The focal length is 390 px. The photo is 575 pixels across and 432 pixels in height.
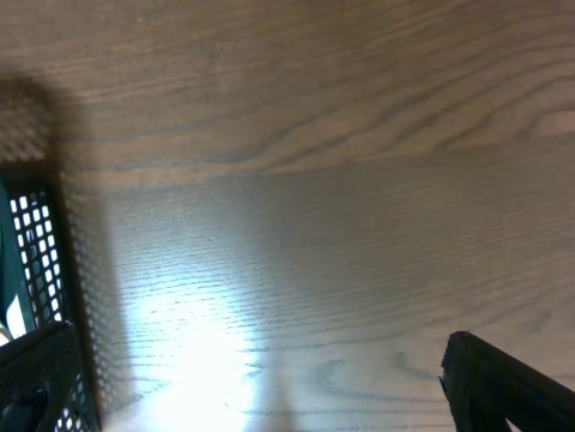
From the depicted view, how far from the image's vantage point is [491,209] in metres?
0.347

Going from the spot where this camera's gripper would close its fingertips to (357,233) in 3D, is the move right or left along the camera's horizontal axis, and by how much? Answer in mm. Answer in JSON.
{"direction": "right", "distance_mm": 68}

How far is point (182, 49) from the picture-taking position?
0.989ft

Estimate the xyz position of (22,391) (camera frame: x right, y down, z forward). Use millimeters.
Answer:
(-53, 35, 73)

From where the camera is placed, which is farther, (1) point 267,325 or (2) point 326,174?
(1) point 267,325

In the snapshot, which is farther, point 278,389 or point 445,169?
point 278,389

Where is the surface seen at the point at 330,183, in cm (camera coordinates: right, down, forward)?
(3.5, -2.8, 33.2)

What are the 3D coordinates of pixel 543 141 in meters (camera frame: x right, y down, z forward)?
(0.212, -0.062, 0.338)

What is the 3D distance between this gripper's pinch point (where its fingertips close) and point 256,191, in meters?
0.242

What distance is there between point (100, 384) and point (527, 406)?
38.5cm

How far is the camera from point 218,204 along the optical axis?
1.081 feet

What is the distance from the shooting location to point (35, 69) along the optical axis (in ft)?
0.970

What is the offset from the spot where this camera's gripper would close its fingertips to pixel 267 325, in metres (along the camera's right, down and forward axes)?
(-0.011, 0.066, 0.261)

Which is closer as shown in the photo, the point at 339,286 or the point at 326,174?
the point at 326,174

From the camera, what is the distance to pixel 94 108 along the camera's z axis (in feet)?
1.002

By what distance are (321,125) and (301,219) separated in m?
0.080

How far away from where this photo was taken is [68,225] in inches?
12.74

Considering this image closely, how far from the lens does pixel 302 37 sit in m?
0.307

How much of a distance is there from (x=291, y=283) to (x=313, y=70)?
0.595 ft

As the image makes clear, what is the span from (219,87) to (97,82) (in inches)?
3.90

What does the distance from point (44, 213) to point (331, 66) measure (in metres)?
0.259

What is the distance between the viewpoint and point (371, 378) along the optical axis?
0.374 meters

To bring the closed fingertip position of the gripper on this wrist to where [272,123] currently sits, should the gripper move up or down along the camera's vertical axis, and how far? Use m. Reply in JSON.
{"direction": "up", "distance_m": 0.110}

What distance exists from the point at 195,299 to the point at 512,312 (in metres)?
0.288

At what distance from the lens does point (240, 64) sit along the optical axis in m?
0.307
